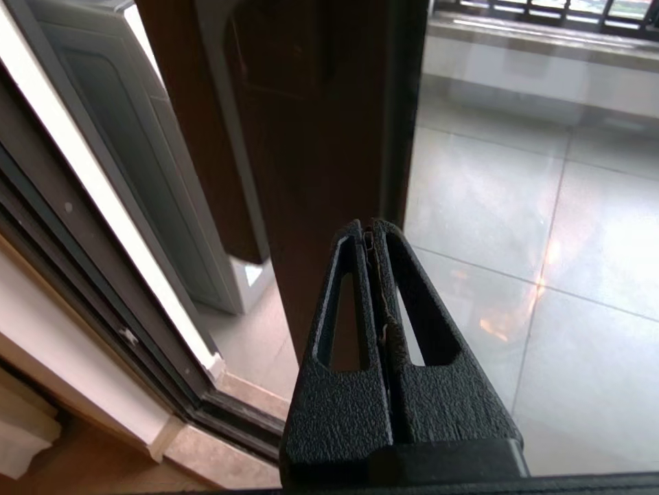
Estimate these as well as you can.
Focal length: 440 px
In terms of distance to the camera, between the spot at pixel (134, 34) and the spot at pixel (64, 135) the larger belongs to the spot at pixel (134, 34).
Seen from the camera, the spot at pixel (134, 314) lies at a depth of 0.726 m.
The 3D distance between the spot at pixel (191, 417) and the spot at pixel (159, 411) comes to 0.094 m.
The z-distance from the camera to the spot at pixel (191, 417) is 1.032 m.
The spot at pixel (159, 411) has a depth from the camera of 0.962 m.
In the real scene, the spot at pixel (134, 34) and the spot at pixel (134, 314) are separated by 0.427 m, point to point.
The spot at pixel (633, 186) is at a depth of 1.473 m.
